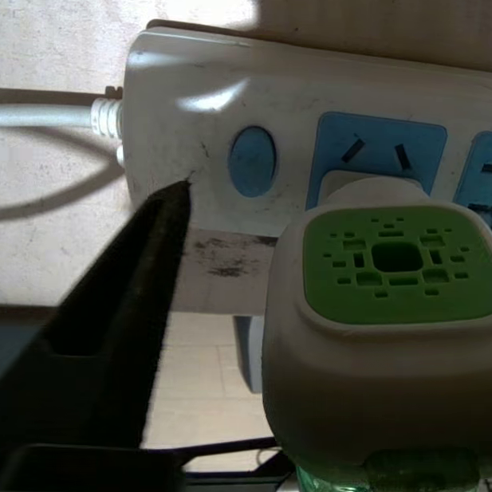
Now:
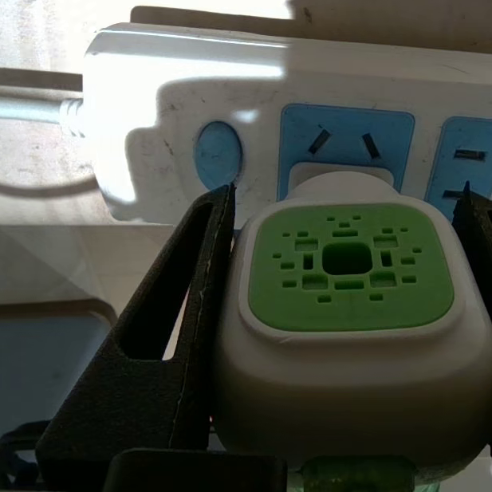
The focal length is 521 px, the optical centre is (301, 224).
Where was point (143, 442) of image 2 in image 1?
on the gripper
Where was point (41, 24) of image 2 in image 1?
hidden
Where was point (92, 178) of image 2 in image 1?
hidden
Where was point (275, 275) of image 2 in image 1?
on the gripper
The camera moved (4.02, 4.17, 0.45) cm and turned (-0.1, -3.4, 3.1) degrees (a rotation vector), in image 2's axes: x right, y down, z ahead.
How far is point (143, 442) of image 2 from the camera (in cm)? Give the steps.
In image 1: it moves with the camera, so can't triangulate
Estimated depth: about 6.3 cm
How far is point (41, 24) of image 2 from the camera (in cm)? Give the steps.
In image 1: hidden, so can't triangulate
Estimated depth: about 17.1 cm
